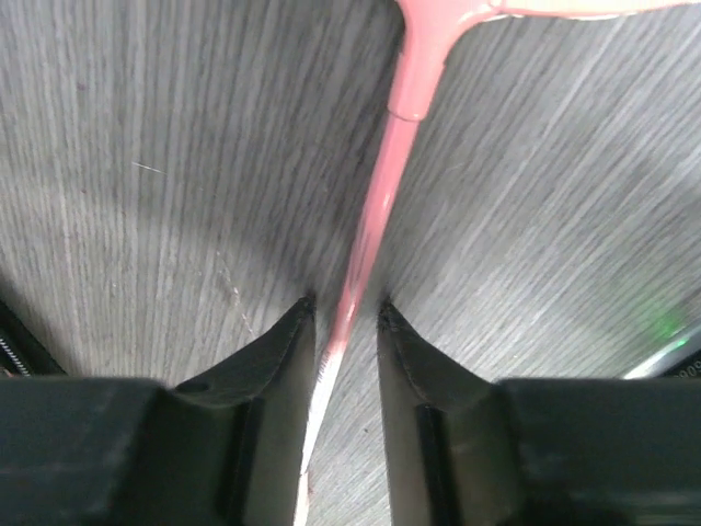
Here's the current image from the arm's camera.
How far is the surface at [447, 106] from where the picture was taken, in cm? 10.3cm
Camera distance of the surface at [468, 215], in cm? 12.2cm
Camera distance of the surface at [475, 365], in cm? 16.5cm
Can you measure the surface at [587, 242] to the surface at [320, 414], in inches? 5.1in
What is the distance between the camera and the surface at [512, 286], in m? 0.138m
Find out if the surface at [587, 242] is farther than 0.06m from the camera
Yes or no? yes
